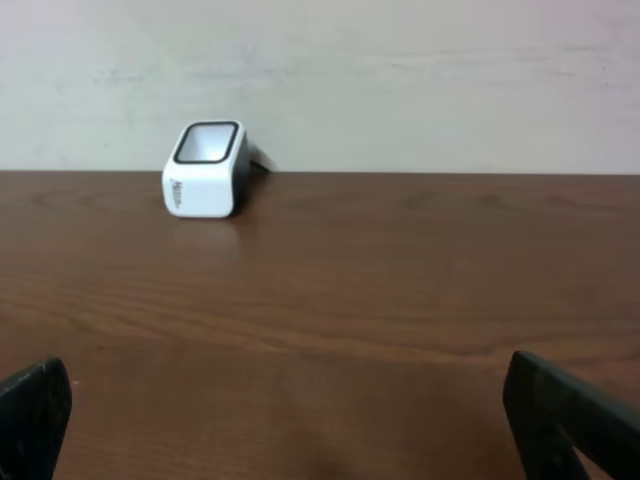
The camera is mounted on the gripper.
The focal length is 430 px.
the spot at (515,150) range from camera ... 57 cm
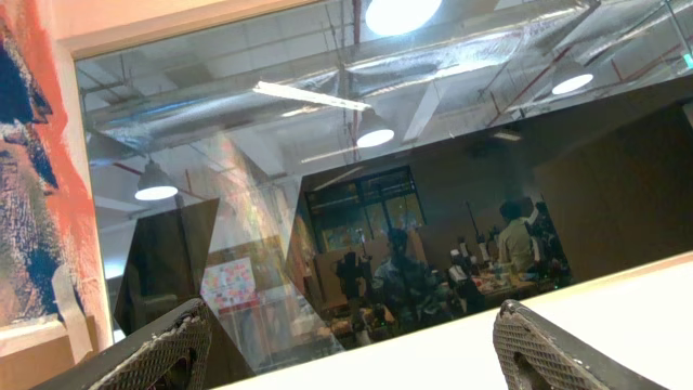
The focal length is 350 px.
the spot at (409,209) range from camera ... 87 cm
